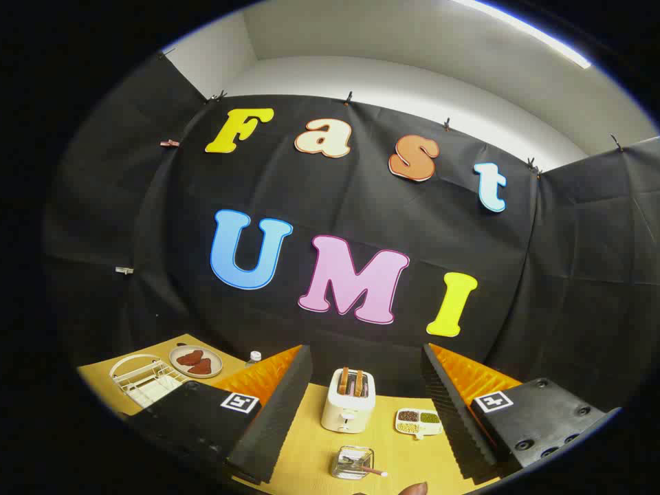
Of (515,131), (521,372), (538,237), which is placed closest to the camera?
(521,372)

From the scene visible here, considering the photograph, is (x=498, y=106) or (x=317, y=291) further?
(x=498, y=106)

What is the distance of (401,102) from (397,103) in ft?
0.074

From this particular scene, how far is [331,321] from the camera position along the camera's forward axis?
752 millimetres

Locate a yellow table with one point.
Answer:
(310, 441)

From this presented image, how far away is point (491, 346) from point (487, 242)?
1.803ft

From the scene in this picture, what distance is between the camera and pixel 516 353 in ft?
1.980

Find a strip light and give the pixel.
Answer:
(530, 31)

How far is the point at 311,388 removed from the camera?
2.066ft

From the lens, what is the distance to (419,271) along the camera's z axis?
764mm

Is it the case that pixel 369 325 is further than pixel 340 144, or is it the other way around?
pixel 340 144

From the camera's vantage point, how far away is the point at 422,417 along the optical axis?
45.6 cm

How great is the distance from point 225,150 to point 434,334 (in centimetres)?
125.8

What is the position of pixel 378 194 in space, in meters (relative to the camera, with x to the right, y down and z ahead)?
(0.174, -0.226, 0.804)

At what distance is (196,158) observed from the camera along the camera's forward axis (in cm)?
85.3

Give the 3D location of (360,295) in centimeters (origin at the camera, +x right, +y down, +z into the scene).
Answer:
(10.3, 19.0, 76.0)

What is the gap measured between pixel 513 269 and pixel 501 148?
0.761 m

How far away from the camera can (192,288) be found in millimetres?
792

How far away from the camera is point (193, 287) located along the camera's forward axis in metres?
0.792
